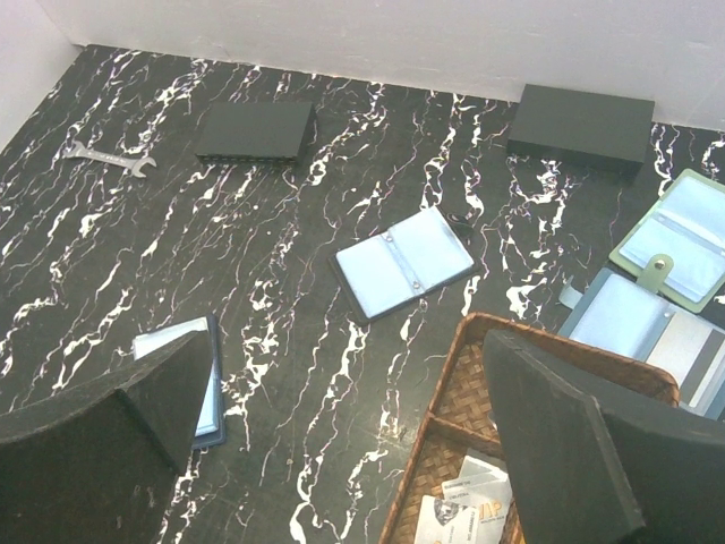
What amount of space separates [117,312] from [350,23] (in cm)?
50.0

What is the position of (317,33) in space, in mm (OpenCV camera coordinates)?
(-65, -345, 710)

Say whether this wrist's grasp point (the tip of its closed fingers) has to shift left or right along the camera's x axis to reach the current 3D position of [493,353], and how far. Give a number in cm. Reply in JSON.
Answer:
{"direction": "right", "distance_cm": 4.8}

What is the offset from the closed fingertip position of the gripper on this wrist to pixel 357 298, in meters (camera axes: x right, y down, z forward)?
(0.005, 0.012, 0.424)

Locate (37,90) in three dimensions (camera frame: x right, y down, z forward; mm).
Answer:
(-609, -341, 905)

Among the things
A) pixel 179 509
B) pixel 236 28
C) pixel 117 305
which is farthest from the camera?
pixel 236 28

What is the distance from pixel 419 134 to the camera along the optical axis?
684 millimetres

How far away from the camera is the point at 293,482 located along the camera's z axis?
1.641ft

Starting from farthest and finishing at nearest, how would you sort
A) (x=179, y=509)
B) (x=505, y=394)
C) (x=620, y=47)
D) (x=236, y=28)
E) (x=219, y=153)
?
(x=236, y=28)
(x=219, y=153)
(x=620, y=47)
(x=179, y=509)
(x=505, y=394)

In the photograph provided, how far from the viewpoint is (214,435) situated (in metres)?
0.530

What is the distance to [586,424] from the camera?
3.34 inches

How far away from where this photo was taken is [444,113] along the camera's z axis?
2.278ft

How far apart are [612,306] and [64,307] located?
67.5 centimetres

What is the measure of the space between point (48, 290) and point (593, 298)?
2.280ft

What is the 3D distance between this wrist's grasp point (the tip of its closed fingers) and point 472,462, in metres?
0.386

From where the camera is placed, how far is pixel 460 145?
663mm

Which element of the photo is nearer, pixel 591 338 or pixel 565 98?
pixel 591 338

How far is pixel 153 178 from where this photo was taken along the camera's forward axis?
0.726 meters

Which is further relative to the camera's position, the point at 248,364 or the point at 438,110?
the point at 438,110

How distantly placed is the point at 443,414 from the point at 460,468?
5.4 centimetres

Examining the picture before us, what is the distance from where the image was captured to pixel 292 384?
548mm

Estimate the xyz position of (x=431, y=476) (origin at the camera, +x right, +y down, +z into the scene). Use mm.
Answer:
(67, 200, 478)

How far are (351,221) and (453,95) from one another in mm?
247

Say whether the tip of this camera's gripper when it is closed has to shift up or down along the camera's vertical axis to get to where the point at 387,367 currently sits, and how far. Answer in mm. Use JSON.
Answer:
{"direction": "down", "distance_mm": 86}

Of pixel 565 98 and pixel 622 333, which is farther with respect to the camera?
pixel 565 98

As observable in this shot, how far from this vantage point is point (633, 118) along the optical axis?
611 millimetres
